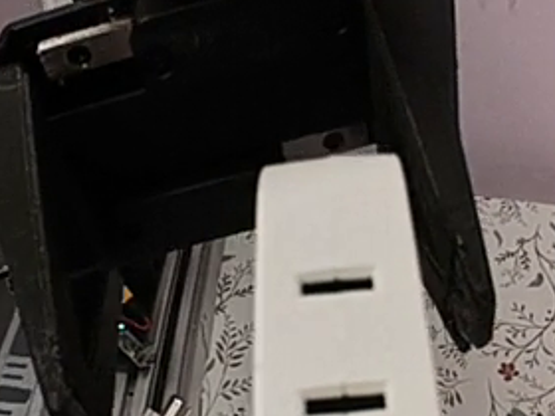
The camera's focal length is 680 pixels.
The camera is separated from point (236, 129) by 165 mm.
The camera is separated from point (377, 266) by 71 mm.
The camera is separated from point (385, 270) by 70 mm.
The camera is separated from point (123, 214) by 168 mm.
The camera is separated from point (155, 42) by 146 mm.
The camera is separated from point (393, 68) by 127 mm.
